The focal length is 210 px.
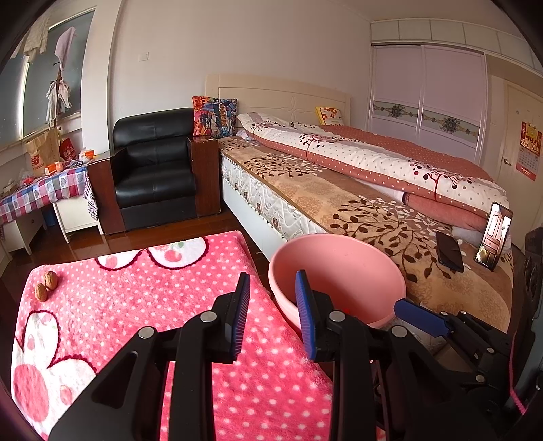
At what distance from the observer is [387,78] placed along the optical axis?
2.097 metres

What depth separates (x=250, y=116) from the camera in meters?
1.542

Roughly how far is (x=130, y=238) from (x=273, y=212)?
41.54 inches

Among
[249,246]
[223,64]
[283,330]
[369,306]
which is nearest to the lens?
[283,330]

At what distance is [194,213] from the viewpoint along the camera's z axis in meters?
1.409

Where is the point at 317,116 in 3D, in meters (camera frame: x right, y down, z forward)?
(0.501, -1.208, 2.095)

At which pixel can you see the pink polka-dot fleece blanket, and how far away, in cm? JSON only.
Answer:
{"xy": [163, 305], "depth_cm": 26.8}

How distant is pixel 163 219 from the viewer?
1.301 m

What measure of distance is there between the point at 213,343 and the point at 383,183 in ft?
2.318

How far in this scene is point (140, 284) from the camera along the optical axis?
0.291m

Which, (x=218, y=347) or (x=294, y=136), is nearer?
(x=218, y=347)

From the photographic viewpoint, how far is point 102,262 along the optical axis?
0.996ft

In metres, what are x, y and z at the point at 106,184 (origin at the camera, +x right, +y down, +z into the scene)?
(-1.055, -0.250, 1.001)

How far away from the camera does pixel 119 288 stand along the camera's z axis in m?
0.274

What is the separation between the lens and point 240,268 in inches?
13.56

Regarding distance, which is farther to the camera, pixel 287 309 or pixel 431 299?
pixel 431 299

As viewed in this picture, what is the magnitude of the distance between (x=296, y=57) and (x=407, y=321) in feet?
8.248

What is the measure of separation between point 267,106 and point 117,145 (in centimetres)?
145.7
